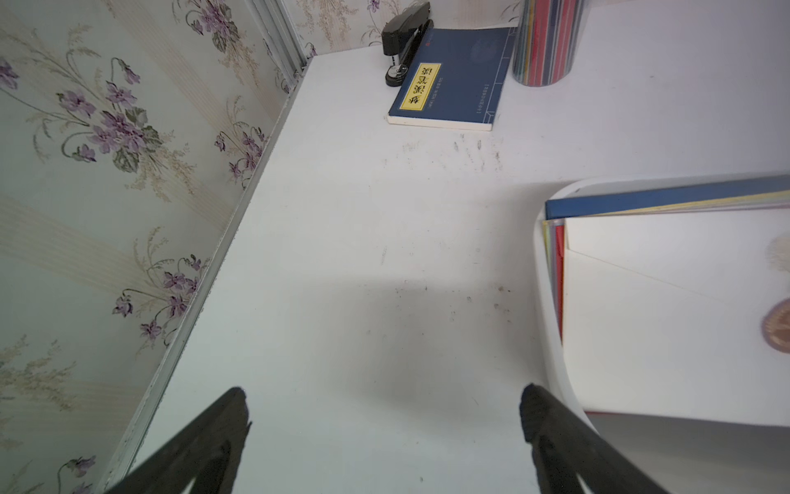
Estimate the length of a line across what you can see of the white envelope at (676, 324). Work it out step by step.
Physical size ≈ 10.3 cm
Edge pixels: (676, 213), (676, 416)
Size in the image = 416 − 213 = 203 px
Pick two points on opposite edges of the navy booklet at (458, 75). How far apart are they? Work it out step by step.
Physical size ≈ 12.7 cm
Edge pixels: (408, 71), (504, 79)
Size in the image = √((504 − 408)² + (79 − 71)²) = 96 px
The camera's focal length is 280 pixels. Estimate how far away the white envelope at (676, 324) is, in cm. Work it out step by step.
Depth = focal length × physical size ÷ size in the image = 280 × 10.3 ÷ 203 = 14.2 cm
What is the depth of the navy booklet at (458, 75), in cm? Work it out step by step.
Depth = focal length × physical size ÷ size in the image = 280 × 12.7 ÷ 96 = 37.0 cm
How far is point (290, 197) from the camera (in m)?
0.336
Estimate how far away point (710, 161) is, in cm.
23.8
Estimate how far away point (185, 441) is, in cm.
6.9
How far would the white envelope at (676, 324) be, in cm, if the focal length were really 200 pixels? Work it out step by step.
Depth = focal length × physical size ÷ size in the image = 200 × 10.3 ÷ 203 = 10.1 cm
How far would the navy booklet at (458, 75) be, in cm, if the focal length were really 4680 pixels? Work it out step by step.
Depth = focal length × physical size ÷ size in the image = 4680 × 12.7 ÷ 96 = 619.1 cm
